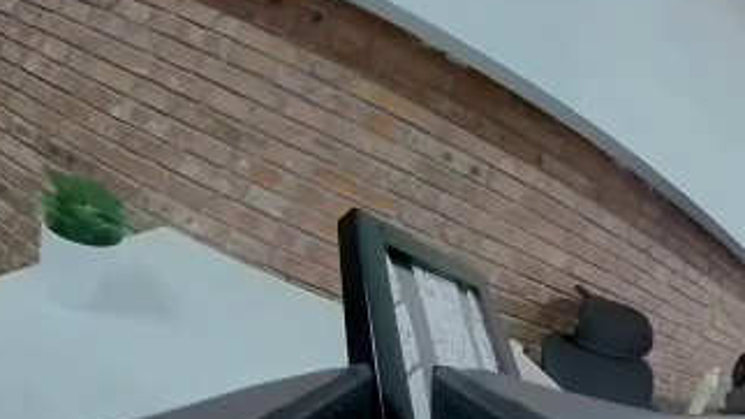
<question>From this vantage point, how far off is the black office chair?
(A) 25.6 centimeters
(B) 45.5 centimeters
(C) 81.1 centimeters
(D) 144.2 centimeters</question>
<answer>(C)</answer>
